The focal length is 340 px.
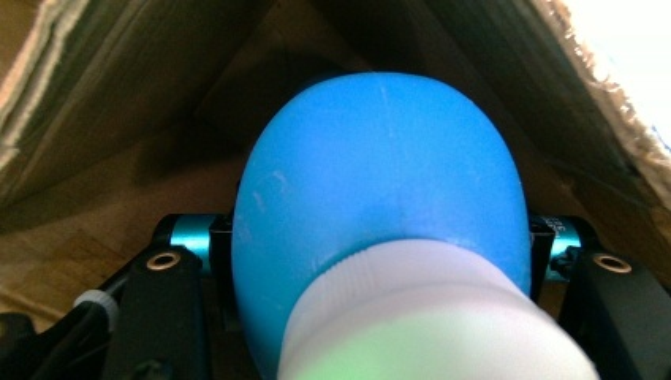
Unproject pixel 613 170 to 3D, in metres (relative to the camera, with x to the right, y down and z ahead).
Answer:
(0.054, -0.004, 0.066)

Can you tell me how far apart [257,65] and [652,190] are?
0.195 m

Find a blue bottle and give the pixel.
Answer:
(380, 181)

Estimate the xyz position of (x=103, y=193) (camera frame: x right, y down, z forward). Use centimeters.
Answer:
(-6.3, 0.1, 9.2)

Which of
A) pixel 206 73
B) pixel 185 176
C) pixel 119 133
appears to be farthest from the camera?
pixel 206 73

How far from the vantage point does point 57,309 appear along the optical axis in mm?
64

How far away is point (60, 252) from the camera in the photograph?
0.071 meters

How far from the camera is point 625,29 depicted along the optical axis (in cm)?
21.0

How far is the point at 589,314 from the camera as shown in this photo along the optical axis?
2.74 inches

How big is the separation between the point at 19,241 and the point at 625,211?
0.126m

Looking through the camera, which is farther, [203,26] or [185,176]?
[185,176]

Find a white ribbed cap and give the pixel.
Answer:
(420, 317)

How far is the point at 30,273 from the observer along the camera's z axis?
64 mm

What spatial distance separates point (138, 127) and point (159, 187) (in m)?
0.021

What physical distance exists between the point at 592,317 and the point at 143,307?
8.8 centimetres

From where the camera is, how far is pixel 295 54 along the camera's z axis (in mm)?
208

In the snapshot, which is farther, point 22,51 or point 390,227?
point 390,227

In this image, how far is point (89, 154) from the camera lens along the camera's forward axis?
0.281ft

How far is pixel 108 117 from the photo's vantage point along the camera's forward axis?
0.265 ft
